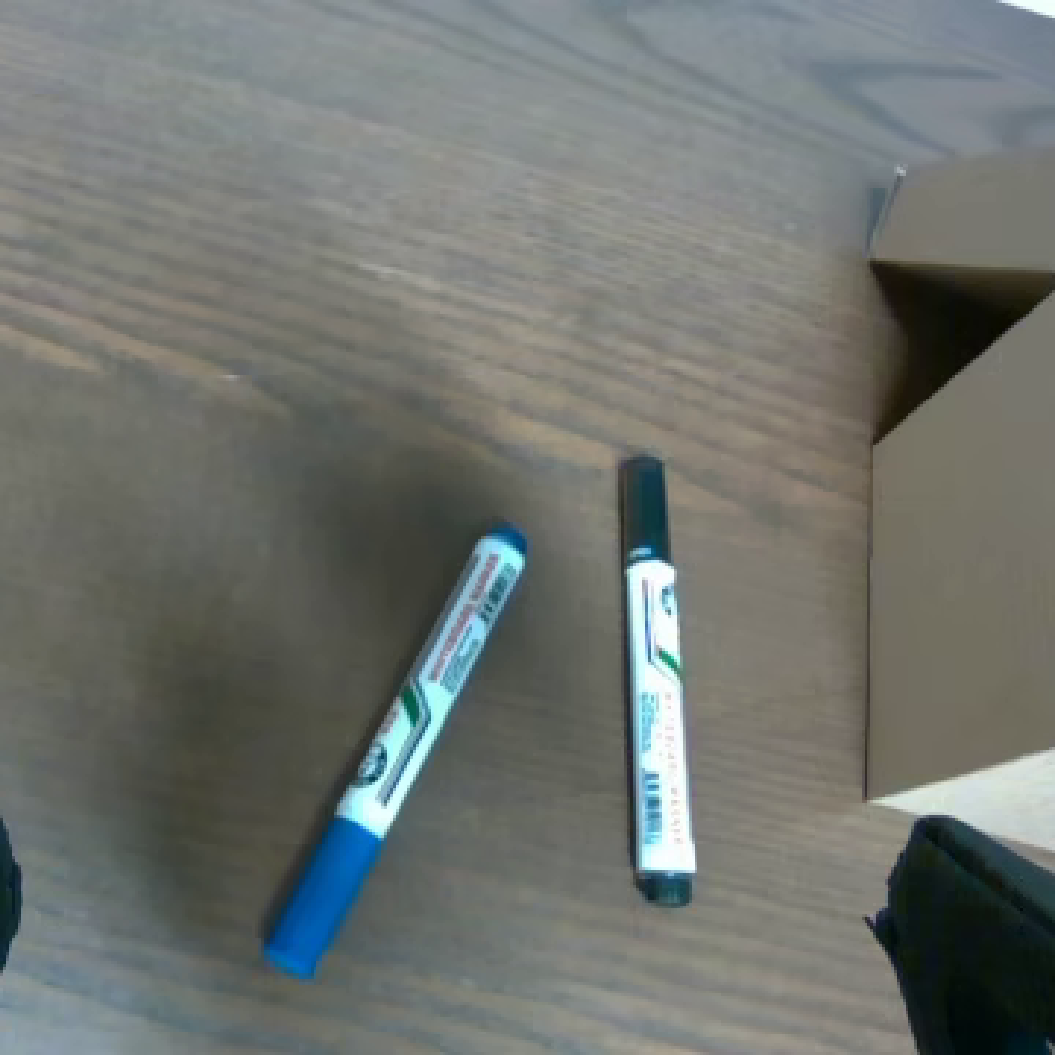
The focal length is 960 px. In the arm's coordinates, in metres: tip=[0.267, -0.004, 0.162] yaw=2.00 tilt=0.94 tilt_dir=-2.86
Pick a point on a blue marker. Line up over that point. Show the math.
Blue marker: pixel (332, 880)
Where the gripper would land: (308, 948)
Error right in the picture ≈ 0.005 m
Error up in the picture ≈ 0.016 m
Picture right, in the arm's axes = (cos(yaw), sin(yaw)) = (cos(2.00), sin(2.00)) = (-0.416, 0.909)
Picture up, in the arm's axes = (-sin(yaw), cos(yaw)) = (-0.909, -0.416)
Move = error right × picture right + error up × picture up = 0.005 × (-0.416, 0.909) + 0.016 × (-0.909, -0.416) = (-0.017, -0.002) m
Goal = tip + move = (0.267, -0.004) + (-0.017, -0.002) = (0.250, -0.006) m
Distance to move = √((-0.017)² + (-0.002)²) = 0.017 m
Lined up before the move (within 0.02 m)? 0.017 < 0.02, so yes
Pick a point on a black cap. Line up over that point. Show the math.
Black cap: pixel (646, 479)
Where the gripper would land: (308, 948)
Error right in the picture ≈ 0.101 m
Error up in the picture ≈ 0.146 m
Picture right, in the arm's axes = (cos(yaw), sin(yaw)) = (cos(2.00), sin(2.00)) = (-0.416, 0.909)
Picture up, in the arm's axes = (-sin(yaw), cos(yaw)) = (-0.909, -0.416)
Move = error right × picture right + error up × picture up = 0.101 × (-0.416, 0.909) + 0.146 × (-0.909, -0.416) = (-0.175, 0.031) m
Goal = tip + move = (0.267, -0.004) + (-0.175, 0.031) = (0.092, 0.027) m
Distance to move = √((-0.175)² + 0.031²) = 0.178 m
Lined up before the move (within 0.02 m)? 0.178 ≥ 0.02, so no
